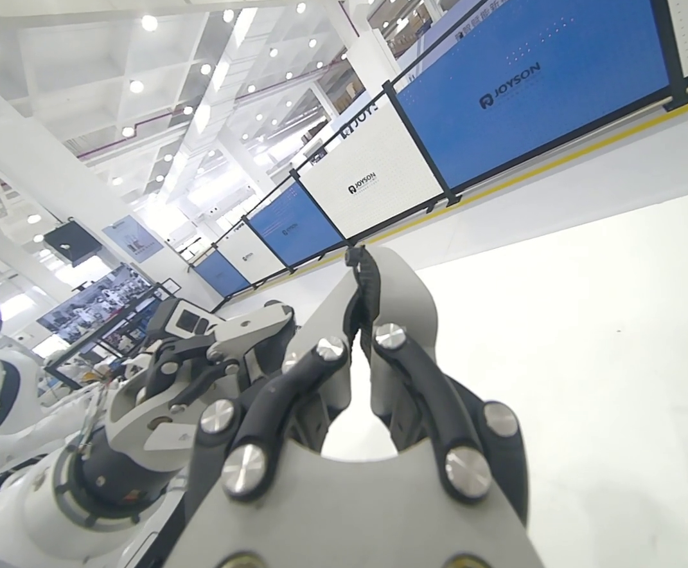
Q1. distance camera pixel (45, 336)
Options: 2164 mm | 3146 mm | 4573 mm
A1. 4573 mm

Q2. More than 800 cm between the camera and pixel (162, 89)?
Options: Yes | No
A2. No

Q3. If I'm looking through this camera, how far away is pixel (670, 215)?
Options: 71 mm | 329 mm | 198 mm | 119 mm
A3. 329 mm

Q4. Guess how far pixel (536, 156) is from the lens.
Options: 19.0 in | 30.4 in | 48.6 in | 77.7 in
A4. 77.7 in

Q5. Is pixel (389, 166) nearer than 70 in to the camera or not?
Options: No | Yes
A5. No

